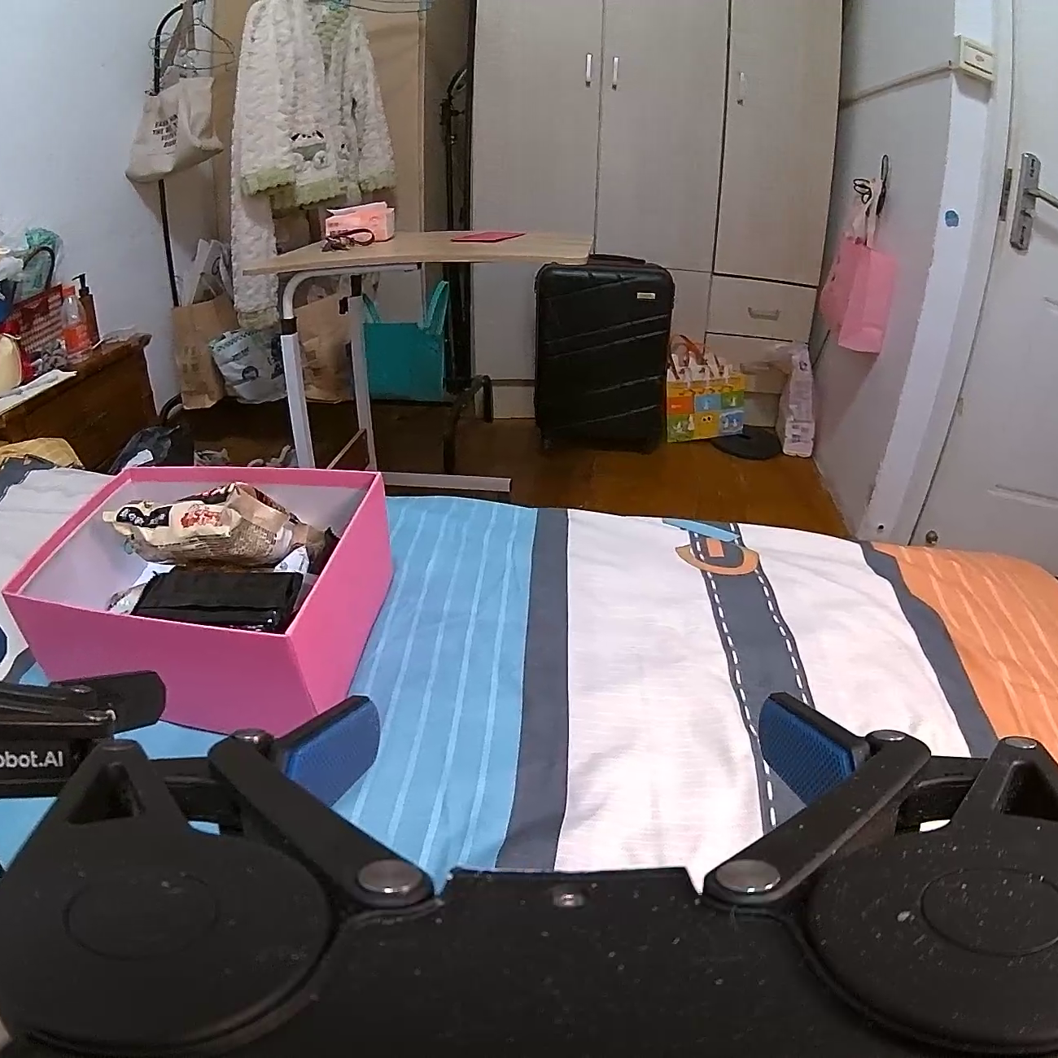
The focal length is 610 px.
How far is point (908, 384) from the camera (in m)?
1.129
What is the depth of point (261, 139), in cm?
98.8
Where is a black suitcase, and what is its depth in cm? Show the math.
Location: (601, 356)
Opposite edges: (535, 349), (670, 354)
Span in the image = sqrt((670 - 535)**2 + (354 - 349)**2) = 135 px
Physical span ~ 35.7 cm
Distance from the camera = focal length * physical span / span in the image = 610 * 35.7 / 135 = 161.3 cm
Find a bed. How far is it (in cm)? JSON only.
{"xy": [656, 618], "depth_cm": 50.0}
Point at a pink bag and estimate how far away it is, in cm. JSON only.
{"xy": [863, 297], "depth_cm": 119.6}
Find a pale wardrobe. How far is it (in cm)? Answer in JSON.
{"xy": [656, 162], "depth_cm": 139.9}
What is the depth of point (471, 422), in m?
1.837
